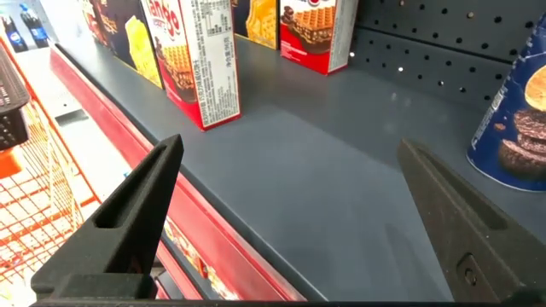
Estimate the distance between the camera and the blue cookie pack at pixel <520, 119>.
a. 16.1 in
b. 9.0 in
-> b.
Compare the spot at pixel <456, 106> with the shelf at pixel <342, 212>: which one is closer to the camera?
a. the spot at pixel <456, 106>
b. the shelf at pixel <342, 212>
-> b.
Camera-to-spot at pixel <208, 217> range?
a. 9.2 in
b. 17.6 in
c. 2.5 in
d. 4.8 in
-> a.
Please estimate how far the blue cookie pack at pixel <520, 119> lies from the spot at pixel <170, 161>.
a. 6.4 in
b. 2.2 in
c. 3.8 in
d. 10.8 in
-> d.
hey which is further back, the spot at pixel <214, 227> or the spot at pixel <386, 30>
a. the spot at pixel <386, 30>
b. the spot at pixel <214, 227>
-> a.
